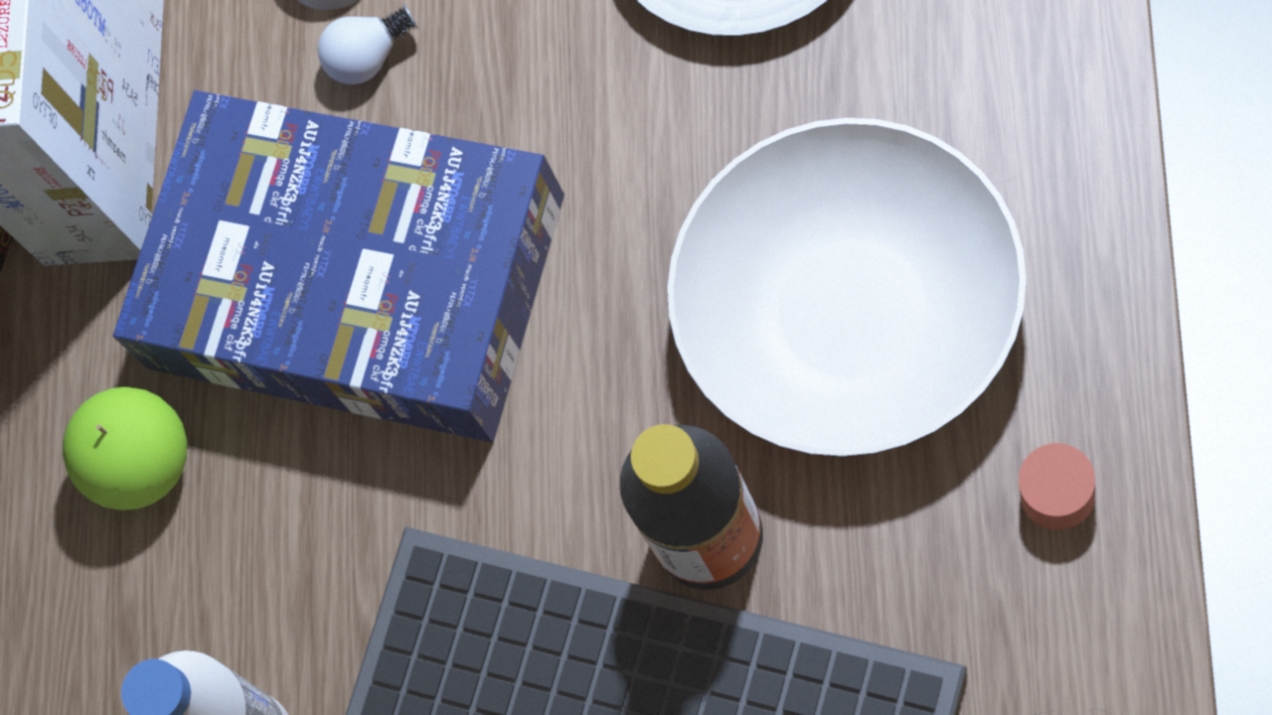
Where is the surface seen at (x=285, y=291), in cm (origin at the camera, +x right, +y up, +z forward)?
(-18.4, 3.5, 140.9)

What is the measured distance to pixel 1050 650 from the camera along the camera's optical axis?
1341 millimetres

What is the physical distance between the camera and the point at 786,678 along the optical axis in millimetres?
1345

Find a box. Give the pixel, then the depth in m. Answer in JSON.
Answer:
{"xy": [342, 264], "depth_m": 1.409}

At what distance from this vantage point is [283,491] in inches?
56.56

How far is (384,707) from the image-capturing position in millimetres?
1372

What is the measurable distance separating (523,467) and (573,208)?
0.484 feet

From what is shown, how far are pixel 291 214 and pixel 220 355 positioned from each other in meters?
0.085

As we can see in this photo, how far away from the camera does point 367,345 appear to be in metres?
1.392

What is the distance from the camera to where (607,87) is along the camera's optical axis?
1.479 m

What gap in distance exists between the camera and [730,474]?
4.212ft

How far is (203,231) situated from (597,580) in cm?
28.2

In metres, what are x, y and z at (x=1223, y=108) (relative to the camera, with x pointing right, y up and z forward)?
(0.449, 0.190, 2.054)

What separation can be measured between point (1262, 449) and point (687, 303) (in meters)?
0.721

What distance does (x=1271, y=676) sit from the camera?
75.33 inches

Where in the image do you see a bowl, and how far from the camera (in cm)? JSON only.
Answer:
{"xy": [847, 286], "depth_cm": 141.5}
